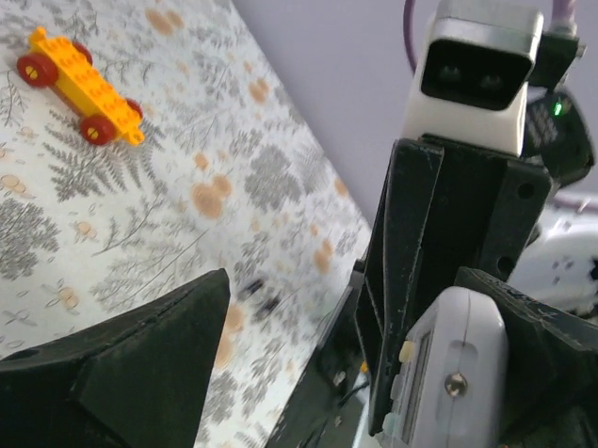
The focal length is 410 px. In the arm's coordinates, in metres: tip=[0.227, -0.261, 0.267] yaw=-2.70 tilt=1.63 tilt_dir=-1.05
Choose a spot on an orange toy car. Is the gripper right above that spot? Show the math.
Orange toy car: at (54, 67)
Where the gripper would land: (21, 426)
Error right in the picture ≈ -0.130 m (measured in the arm's xy plane; from this camera angle, the point appears right of the landing spot)
Error up in the picture ≈ 0.255 m
Picture right, in the arm's axes = (cos(yaw), sin(yaw)) = (cos(-2.70), sin(-2.70)) = (-0.904, -0.427)
Picture up, in the arm's axes = (-sin(yaw), cos(yaw)) = (0.427, -0.904)
Move = error right × picture right + error up × picture up = -0.130 × (-0.904, -0.427) + 0.255 × (0.427, -0.904) = (0.226, -0.175) m
New position = tip + move = (0.227, -0.261) + (0.226, -0.175) = (0.453, -0.436) m
Length of the move = √(0.226² + (-0.175)²) = 0.286 m
Lined up (within 0.02 m)? 0.286 ≥ 0.02, so no
